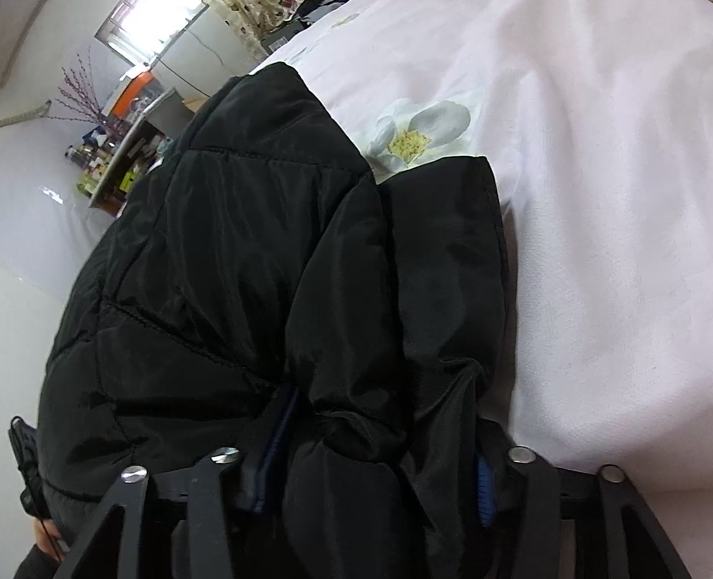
Could you work out the distance between pixel 373,119 and pixel 553,139 (inches)? Roughly is fine. Number only.
5

Could you work out the distance between pixel 504,384 and pixel 536,225 (inches)? Roughly is fine. Number only.
2

Could you work out the distance between pixel 242,294 and pixel 516,262 (inches)? Roughly is fine. Number only.
4

Looking at this photo, what's the depth of pixel 516,262 (inches)? Roughly is fine. Number only.
4

What distance separates pixel 536,225 from the camera (inches)? Roughly is fine. Number only.
4

